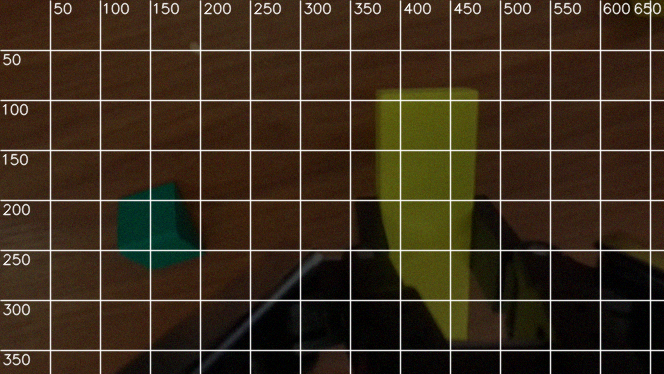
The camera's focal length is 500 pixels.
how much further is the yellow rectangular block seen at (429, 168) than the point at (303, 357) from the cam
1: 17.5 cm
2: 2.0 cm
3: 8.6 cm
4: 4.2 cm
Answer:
4
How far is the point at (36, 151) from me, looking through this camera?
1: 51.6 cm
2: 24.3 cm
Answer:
2
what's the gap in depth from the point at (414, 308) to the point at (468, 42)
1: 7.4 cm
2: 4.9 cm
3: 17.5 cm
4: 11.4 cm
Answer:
4
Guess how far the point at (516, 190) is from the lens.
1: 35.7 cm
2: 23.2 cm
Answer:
2
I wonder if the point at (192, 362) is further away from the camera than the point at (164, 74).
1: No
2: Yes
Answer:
1
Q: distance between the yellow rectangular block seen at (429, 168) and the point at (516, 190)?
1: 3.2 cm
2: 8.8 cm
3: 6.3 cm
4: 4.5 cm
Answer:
2
